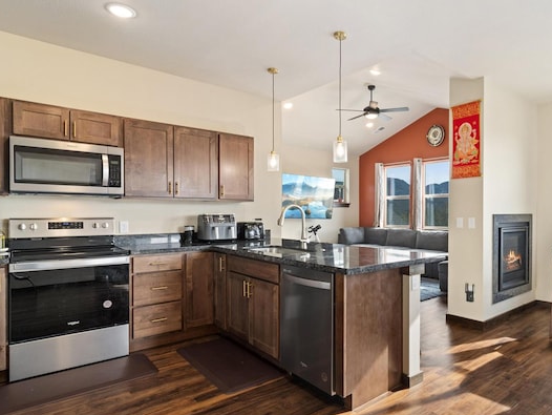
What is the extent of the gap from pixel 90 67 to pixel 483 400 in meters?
4.17

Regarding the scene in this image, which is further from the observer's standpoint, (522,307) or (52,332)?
(522,307)

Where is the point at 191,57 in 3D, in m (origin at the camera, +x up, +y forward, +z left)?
(1.40, 3.46, 0.78)

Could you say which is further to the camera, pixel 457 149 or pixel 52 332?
pixel 457 149

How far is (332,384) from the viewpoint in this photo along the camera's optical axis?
7.12ft

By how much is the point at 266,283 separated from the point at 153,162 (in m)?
1.69

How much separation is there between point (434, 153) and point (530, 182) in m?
2.96

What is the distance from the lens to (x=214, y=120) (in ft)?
13.8

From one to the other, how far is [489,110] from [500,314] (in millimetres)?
2289

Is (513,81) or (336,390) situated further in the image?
(513,81)

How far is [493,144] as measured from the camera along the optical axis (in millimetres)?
3908

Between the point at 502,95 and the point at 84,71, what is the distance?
14.4ft

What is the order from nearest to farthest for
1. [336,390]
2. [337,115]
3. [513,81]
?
[336,390] → [513,81] → [337,115]

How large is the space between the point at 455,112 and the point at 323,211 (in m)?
4.51

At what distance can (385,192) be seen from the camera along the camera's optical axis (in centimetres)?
848

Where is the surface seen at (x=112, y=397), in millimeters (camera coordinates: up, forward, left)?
(-1261, 2403, 1077)

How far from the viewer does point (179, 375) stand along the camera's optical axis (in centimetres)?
270

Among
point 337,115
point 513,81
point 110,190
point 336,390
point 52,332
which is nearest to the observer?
point 336,390

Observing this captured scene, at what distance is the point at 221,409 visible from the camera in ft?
7.29

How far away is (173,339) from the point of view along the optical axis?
3387 millimetres

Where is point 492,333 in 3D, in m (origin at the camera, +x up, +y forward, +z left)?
(-1.30, 3.56, -2.24)

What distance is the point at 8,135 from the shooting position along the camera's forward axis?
2891 mm

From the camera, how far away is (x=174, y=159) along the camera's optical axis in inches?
144
